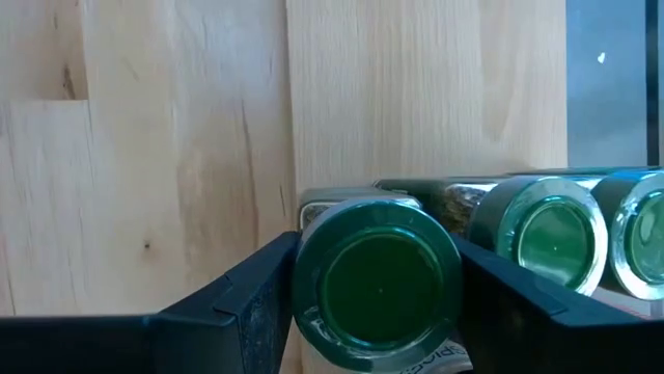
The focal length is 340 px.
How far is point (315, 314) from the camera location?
0.273 feet

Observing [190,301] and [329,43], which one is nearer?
[190,301]

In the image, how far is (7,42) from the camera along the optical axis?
0.19 m

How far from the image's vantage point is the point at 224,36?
0.22 m

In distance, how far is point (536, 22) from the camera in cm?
22.9

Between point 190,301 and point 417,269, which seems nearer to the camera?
point 190,301

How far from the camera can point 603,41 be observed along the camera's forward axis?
136.0 cm

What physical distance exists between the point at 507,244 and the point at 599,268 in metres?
0.04

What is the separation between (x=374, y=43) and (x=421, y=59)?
32 mm

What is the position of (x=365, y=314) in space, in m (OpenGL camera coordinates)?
(0.007, -0.031, -0.084)

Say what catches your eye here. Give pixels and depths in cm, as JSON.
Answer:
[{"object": "green-lidded spice jar", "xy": [376, 272], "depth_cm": 8.3}]

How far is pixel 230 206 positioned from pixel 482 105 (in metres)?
0.18

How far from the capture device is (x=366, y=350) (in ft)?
0.28

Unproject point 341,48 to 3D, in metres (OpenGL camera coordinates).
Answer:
(0.002, 0.081, -0.194)

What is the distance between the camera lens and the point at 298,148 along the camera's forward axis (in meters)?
0.19

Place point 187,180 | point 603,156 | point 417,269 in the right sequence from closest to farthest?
point 417,269, point 187,180, point 603,156

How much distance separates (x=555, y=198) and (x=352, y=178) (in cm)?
11.2

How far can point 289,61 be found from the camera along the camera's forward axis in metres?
0.19
